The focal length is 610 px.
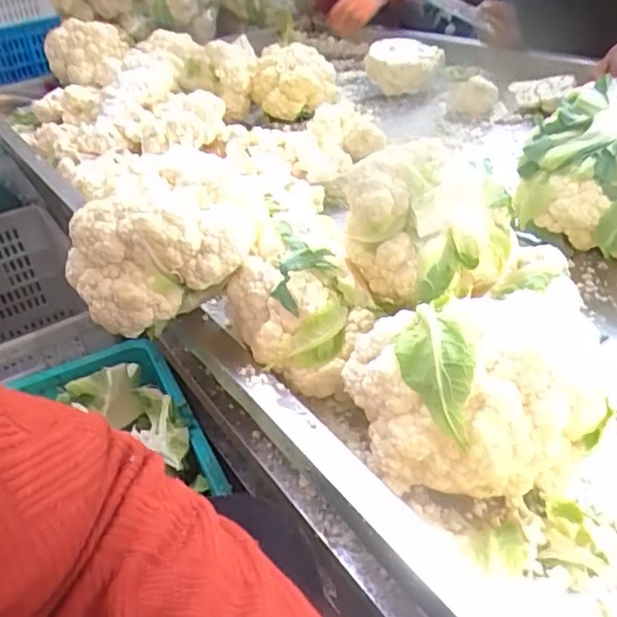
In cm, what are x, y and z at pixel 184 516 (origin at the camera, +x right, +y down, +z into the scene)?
(-6.0, 10.1, 29.4)

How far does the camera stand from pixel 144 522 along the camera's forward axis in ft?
0.91

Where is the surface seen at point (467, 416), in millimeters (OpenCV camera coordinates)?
(102, 70, 392)

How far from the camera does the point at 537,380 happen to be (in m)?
0.40

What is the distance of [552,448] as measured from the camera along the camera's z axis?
1.339 ft

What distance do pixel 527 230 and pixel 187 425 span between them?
0.50 m

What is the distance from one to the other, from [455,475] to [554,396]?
0.08m

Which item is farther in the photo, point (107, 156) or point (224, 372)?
point (107, 156)

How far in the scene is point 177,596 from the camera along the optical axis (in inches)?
10.15

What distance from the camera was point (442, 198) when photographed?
1.619 ft

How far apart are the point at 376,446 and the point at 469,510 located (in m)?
0.09

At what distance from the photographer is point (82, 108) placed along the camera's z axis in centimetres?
119.5

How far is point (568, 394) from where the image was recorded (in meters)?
0.40

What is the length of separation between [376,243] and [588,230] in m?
0.36

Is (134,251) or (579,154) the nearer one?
(134,251)

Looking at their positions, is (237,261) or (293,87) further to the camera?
(293,87)

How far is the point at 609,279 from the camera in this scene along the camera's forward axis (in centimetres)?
72.5

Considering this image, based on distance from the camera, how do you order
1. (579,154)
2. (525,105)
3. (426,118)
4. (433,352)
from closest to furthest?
(433,352) < (579,154) < (525,105) < (426,118)

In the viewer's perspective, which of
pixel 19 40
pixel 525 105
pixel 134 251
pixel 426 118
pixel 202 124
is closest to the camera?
pixel 134 251

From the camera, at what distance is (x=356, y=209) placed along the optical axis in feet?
1.67

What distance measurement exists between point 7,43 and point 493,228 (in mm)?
1728

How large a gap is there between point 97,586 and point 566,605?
30.3 cm

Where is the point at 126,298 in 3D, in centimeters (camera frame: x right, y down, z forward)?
(-15.0, -0.8, 50.0)
